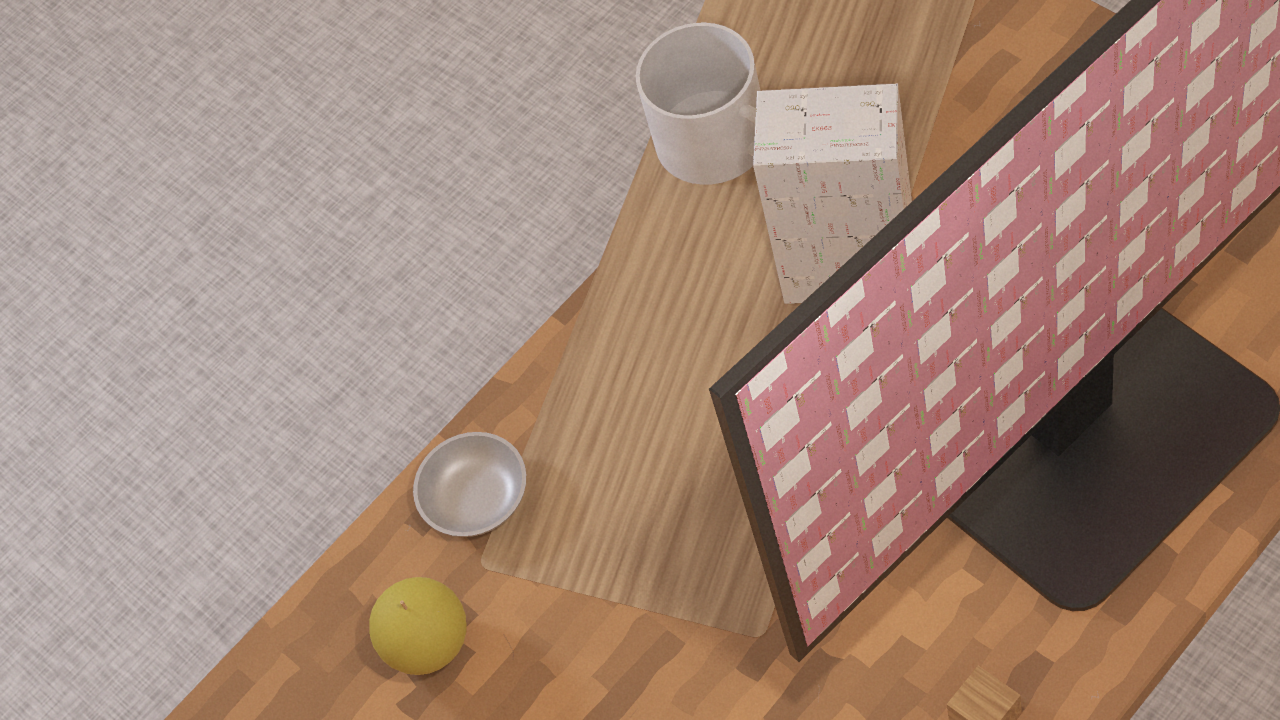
The Euclidean distance from the monitor at (1026, 334) to the spot at (355, 691) measures 0.54 meters.
Between the mug at (697, 86) and the spot at (1236, 603), the one that lies farther from the camera is the spot at (1236, 603).
The range from the camera to the box at (827, 176) is 1.41 meters.
